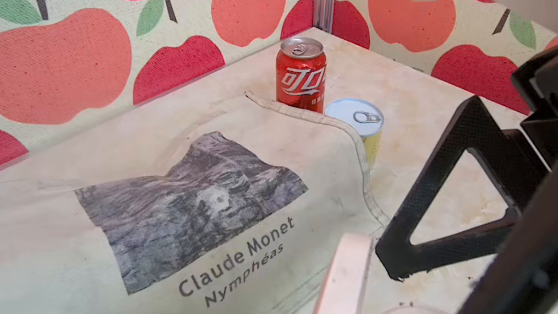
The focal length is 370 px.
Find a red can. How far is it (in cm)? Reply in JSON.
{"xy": [300, 73], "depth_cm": 45.3}
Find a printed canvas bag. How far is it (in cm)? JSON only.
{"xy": [69, 261], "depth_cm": 24.9}
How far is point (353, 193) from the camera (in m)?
0.397
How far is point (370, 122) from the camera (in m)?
0.454
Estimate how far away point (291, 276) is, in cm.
34.1
